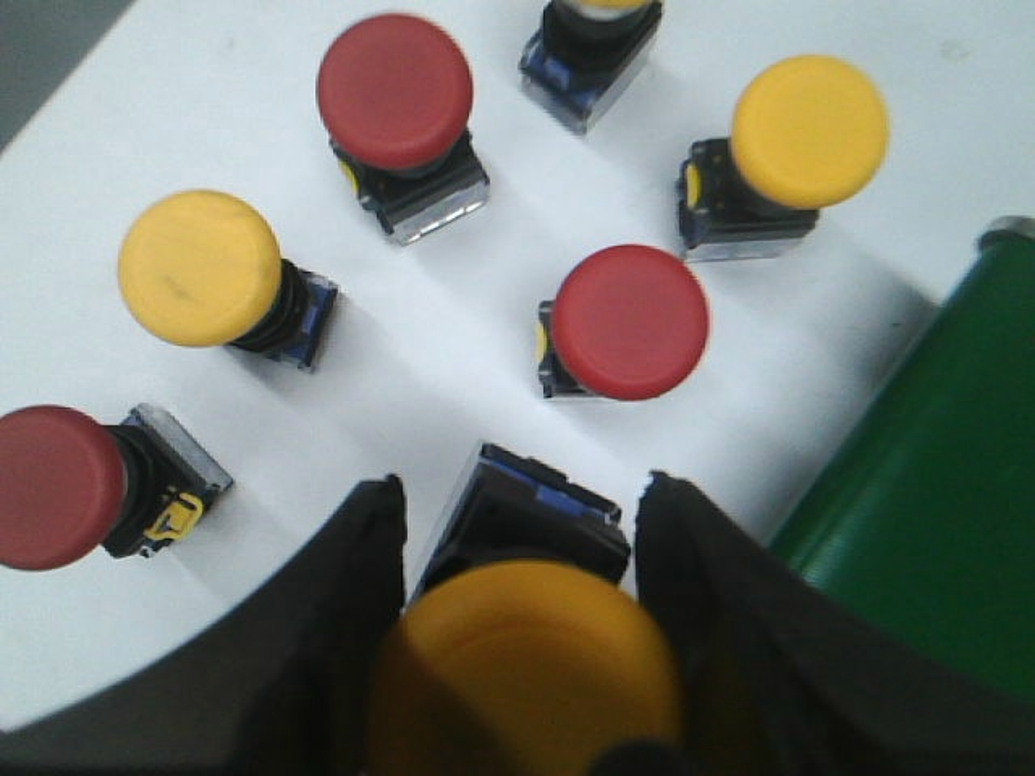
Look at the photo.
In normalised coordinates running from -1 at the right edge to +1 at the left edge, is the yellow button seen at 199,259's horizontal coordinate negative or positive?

positive

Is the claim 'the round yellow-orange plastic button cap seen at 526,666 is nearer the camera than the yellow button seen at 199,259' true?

yes

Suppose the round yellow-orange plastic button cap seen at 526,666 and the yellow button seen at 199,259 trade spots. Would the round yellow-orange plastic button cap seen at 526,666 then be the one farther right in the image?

no

